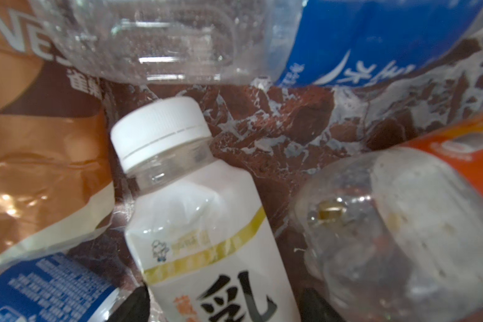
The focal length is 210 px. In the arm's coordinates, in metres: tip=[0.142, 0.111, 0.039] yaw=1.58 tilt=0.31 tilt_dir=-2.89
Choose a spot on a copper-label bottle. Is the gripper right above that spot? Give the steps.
Copper-label bottle: at (13, 151)
Going straight down, the gripper lands at: (219, 297)
Offset right in the image ≈ -0.062 m
Offset up in the image ≈ 0.063 m
Image right, in the arm's axes = (cos(yaw), sin(yaw)) = (cos(1.58), sin(1.58)) = (-0.009, 1.000)
Image up, in the arm's axes = (-sin(yaw), cos(yaw)) = (-1.000, -0.009)
Move = offset right * image right + offset up * image up = -0.062 * (-0.009, 1.000) + 0.063 * (-1.000, -0.009) = (-0.062, -0.063) m
Goal = tip + move = (0.142, 0.111) + (-0.062, -0.063) = (0.080, 0.048) m
Length of the move = sqrt((-0.062)^2 + (-0.063)^2) = 0.088 m
Lined up (within 0.02 m)? 0.088 >= 0.02, so no
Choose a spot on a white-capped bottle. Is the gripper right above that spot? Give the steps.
White-capped bottle: at (206, 241)
Going straight down, the gripper lands at: (219, 297)
Offset right in the image ≈ -0.004 m
Offset up in the image ≈ 0.033 m
Image right, in the arm's axes = (cos(yaw), sin(yaw)) = (cos(1.58), sin(1.58)) = (-0.009, 1.000)
Image up, in the arm's axes = (-sin(yaw), cos(yaw)) = (-1.000, -0.009)
Move = offset right * image right + offset up * image up = -0.004 * (-0.009, 1.000) + 0.033 * (-1.000, -0.009) = (-0.033, -0.004) m
Goal = tip + move = (0.142, 0.111) + (-0.033, -0.004) = (0.109, 0.107) m
Length of the move = sqrt((-0.033)^2 + (-0.004)^2) = 0.033 m
Lined up (within 0.02 m)? 0.033 >= 0.02, so no
